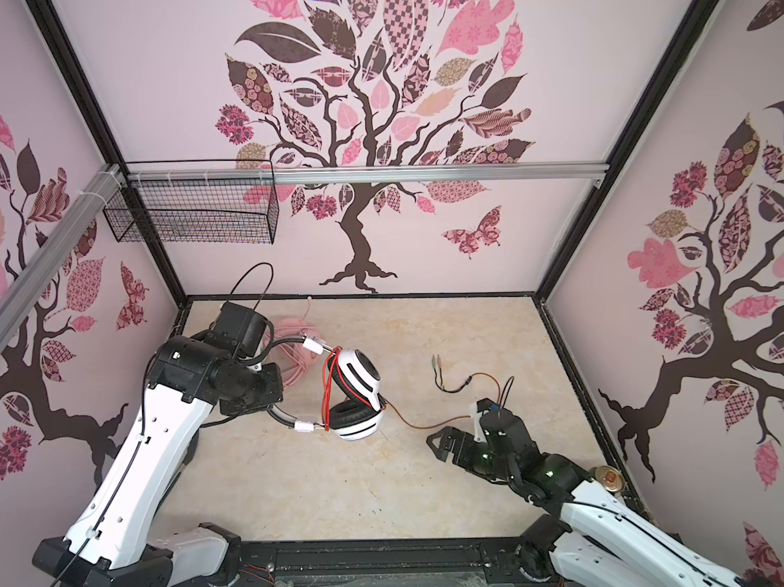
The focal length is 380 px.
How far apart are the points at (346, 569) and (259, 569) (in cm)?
17.2
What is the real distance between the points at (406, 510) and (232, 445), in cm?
43.6
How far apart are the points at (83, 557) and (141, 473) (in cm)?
8.7
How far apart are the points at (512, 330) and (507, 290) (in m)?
0.205
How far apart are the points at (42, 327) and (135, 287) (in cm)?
33.2
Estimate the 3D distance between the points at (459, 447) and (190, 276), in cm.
96.9
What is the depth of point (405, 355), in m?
1.086
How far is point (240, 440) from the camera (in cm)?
92.9
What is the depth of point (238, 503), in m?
0.839
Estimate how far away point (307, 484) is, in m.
0.869
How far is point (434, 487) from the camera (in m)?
0.863
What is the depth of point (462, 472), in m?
0.882
